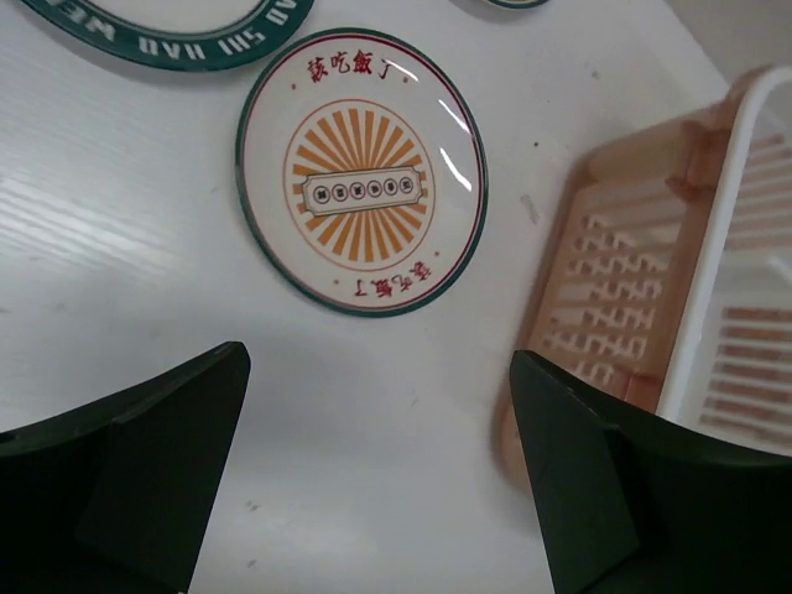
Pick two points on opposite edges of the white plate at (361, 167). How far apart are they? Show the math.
Actual size ~ 20.0 cm
Opposite edges: (330, 31), (393, 315)
Size in the image = sqrt((393 - 330)**2 + (315 - 31)**2) = 291 px
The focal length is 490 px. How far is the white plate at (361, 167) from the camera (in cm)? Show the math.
Distance = focal length * actual size / size in the image = 490 * 20.0 / 291 = 33.7 cm
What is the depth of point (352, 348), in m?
0.36
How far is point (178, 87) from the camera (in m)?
0.29
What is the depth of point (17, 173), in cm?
25.3
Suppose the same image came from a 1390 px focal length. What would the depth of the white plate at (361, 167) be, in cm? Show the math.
Distance = focal length * actual size / size in the image = 1390 * 20.0 / 291 = 95.5 cm
